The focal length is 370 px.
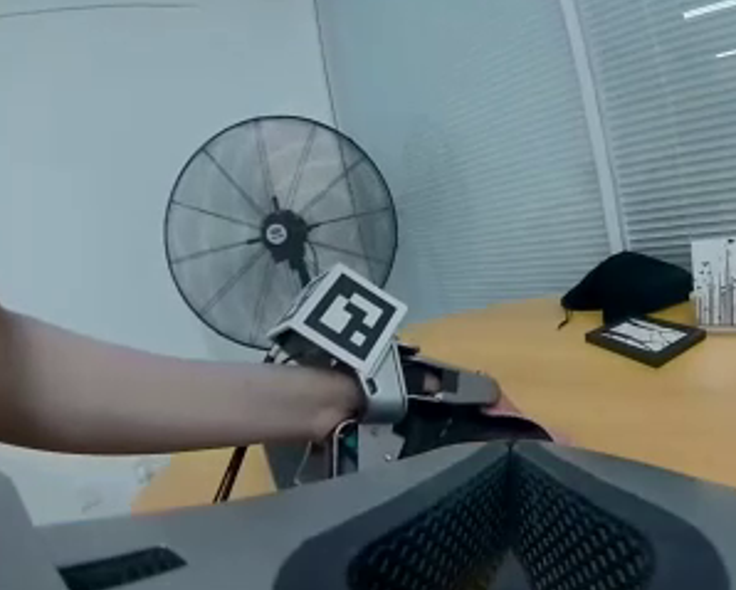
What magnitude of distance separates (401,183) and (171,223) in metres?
0.734

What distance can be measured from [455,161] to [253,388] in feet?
3.088

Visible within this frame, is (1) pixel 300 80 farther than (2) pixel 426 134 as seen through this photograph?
Yes

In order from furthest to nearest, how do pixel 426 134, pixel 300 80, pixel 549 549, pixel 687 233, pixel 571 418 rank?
pixel 300 80 > pixel 426 134 > pixel 687 233 > pixel 571 418 > pixel 549 549

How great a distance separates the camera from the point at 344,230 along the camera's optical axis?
4.172 feet

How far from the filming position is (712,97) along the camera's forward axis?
428mm

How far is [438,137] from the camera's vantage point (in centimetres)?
105.8

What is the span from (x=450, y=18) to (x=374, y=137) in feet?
1.670

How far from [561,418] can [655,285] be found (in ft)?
1.189

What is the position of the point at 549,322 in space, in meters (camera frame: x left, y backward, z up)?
(-0.332, -0.642, -0.057)

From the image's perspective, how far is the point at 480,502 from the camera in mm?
92

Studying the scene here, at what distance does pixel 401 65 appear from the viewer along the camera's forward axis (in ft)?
3.597

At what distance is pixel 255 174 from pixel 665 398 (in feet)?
4.087

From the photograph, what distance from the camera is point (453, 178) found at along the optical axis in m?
1.062

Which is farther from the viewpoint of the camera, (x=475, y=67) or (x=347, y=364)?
(x=475, y=67)

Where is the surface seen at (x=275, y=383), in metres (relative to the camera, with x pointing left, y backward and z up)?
(0.066, -0.275, -0.061)

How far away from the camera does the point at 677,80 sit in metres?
0.472

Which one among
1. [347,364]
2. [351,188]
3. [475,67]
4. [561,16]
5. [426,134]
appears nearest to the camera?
[347,364]

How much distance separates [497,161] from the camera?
91.0cm

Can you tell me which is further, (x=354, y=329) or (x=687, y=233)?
(x=687, y=233)

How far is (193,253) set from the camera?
120.5cm

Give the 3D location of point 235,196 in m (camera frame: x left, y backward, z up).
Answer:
(0.430, -1.230, 0.302)

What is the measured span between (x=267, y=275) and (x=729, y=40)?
1.379m
